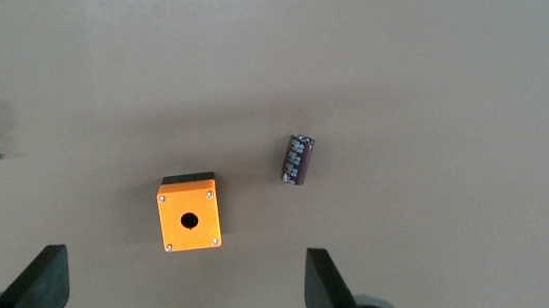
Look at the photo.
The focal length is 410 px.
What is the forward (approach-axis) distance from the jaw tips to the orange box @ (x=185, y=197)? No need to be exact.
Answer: 33 cm
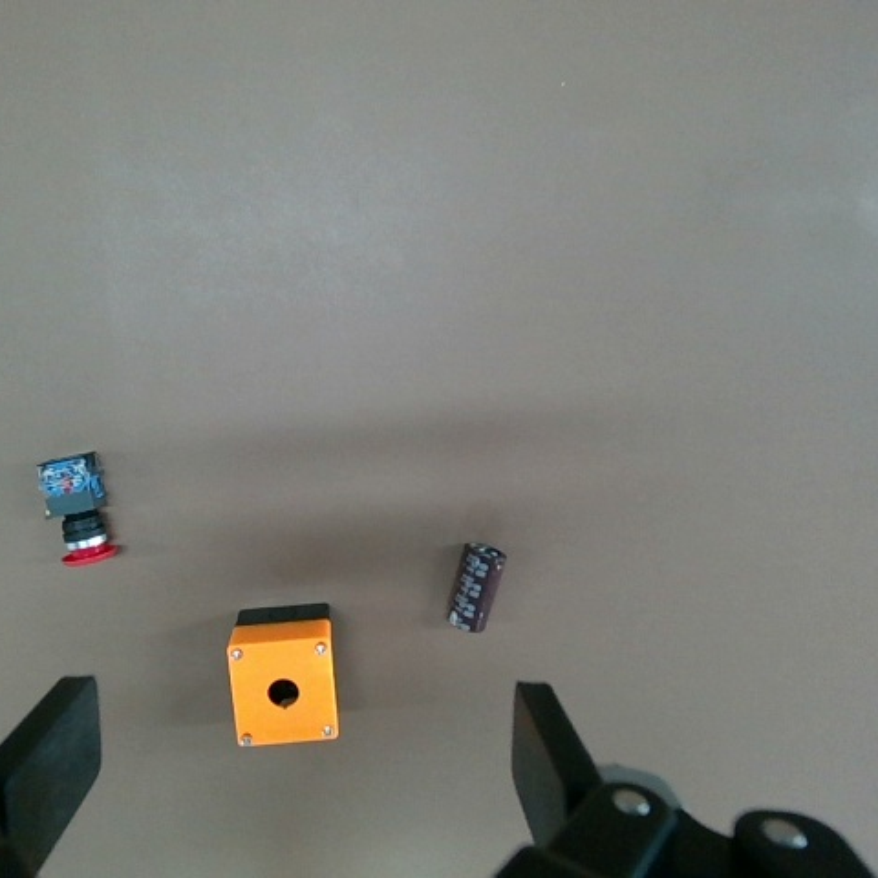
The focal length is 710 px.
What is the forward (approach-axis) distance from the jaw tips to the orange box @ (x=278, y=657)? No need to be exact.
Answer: 32 cm
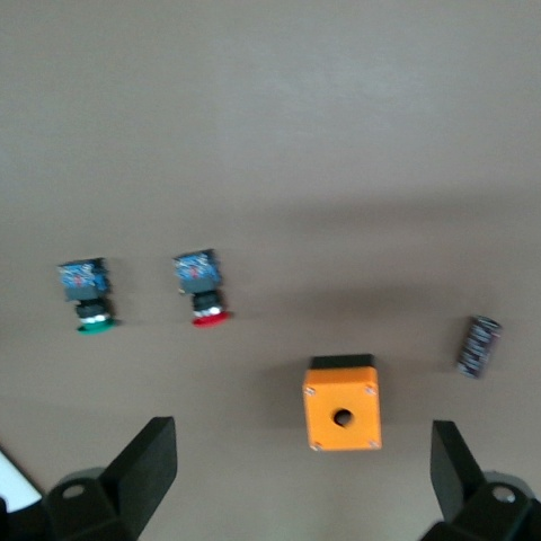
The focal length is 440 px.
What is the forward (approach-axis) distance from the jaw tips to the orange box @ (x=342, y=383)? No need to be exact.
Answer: 27 cm
